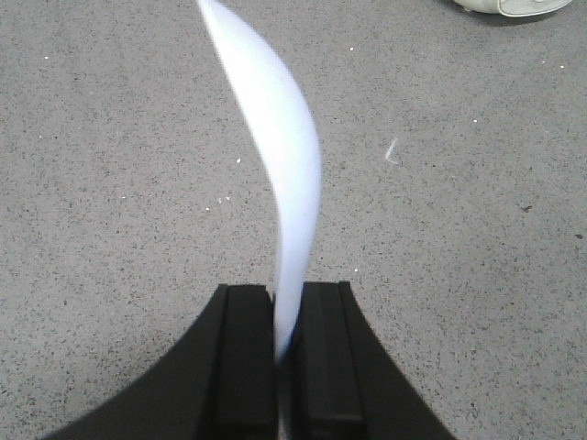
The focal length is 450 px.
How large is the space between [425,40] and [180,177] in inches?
14.39

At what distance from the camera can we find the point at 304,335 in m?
0.093

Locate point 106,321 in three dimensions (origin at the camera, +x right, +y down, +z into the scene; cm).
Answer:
(-13.9, 9.3, 36.0)

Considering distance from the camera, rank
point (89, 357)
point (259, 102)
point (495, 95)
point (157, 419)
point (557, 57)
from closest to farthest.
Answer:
1. point (157, 419)
2. point (259, 102)
3. point (89, 357)
4. point (495, 95)
5. point (557, 57)

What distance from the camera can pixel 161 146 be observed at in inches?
17.83

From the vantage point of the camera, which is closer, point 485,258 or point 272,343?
point 272,343

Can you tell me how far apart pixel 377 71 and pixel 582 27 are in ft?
1.077

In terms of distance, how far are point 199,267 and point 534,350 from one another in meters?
0.293

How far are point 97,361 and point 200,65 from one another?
12.97 inches

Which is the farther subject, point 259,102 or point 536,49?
point 536,49

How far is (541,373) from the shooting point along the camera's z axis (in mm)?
376

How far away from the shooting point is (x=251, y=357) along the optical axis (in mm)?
87

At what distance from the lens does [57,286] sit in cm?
37.0

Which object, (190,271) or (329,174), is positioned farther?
(329,174)

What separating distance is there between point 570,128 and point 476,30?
17.8 cm

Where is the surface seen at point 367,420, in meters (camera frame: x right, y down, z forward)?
(0.013, 0.033, 0.070)

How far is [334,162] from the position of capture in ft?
1.530

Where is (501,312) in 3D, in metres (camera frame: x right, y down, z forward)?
(0.192, 0.095, 0.401)

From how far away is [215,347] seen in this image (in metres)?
0.085

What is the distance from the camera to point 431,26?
1.959 ft

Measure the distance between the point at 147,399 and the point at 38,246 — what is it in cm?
36.7

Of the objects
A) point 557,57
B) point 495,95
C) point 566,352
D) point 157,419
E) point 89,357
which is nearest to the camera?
point 157,419

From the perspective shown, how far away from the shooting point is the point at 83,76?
19.20 inches
